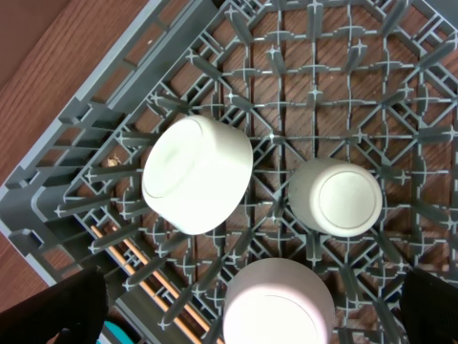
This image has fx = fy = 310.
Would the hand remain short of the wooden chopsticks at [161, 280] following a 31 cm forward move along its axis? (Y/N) N
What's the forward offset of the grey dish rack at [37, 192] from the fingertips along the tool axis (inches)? 9.5 in
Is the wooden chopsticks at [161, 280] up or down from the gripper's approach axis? down
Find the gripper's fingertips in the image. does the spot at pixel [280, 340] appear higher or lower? lower
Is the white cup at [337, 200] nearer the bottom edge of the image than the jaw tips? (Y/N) N
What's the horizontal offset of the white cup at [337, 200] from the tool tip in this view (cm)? right: 6.6 cm
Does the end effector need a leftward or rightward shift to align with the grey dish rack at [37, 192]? left
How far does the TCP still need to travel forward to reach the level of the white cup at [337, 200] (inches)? 5.6 in
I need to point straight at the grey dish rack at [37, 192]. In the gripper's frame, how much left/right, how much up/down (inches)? left: 9.9 in; down: 4.0 in
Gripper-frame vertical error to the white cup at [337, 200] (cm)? down: 5.1 cm
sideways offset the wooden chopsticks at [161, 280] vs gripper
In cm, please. left: 11.4 cm
